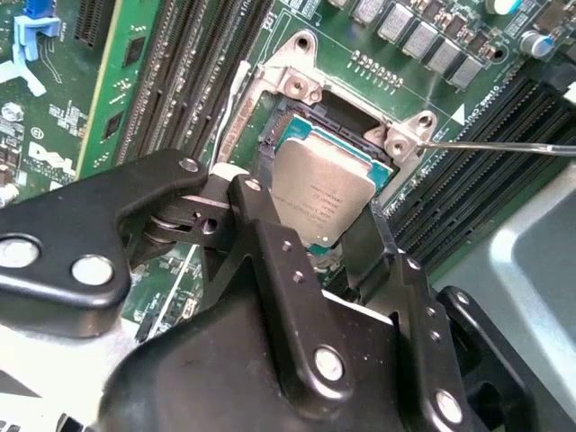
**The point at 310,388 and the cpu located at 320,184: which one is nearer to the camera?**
The point at 310,388

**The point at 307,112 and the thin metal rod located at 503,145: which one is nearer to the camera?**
The thin metal rod located at 503,145

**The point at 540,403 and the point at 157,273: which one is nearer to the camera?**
The point at 540,403

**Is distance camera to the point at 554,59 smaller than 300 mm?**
Yes

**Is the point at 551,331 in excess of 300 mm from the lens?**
No

